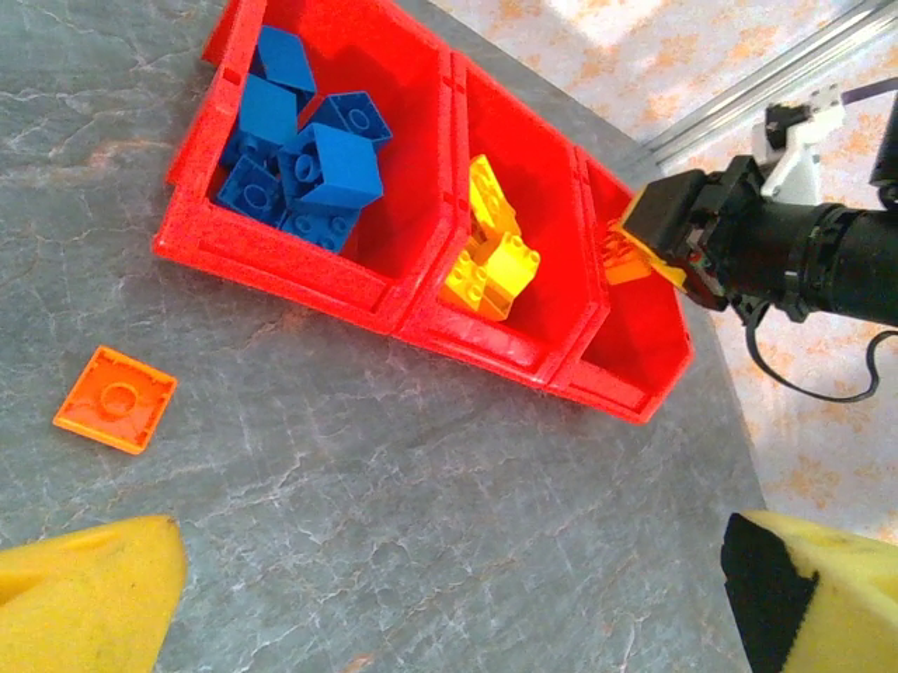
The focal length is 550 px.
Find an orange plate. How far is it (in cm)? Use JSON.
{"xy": [117, 400], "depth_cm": 21.2}
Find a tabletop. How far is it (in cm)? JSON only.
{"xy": [423, 478], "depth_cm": 30.8}
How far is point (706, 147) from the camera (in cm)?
76.6
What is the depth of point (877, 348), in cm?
58.9
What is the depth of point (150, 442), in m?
0.22
